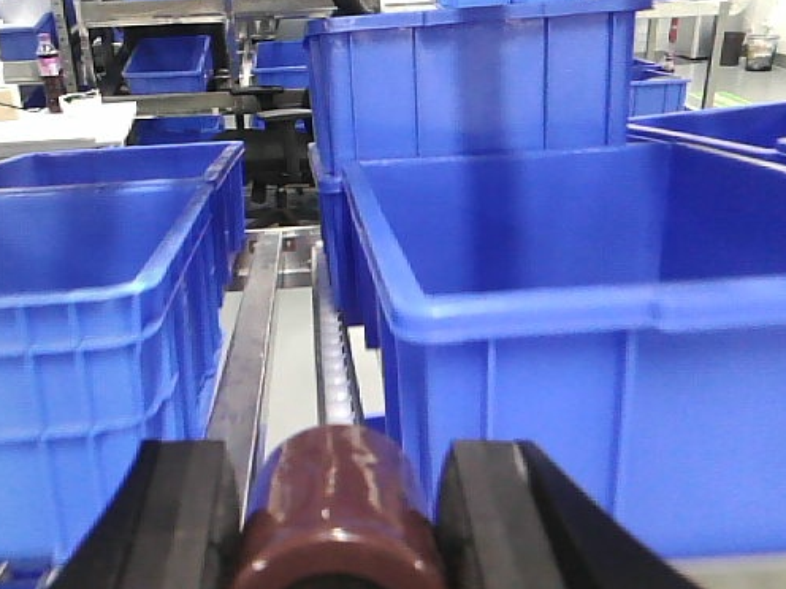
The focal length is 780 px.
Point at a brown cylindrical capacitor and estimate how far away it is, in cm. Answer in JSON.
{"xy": [338, 539], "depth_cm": 8.3}
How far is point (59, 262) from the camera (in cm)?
80.7
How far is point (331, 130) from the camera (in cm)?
82.1
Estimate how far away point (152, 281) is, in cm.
43.2
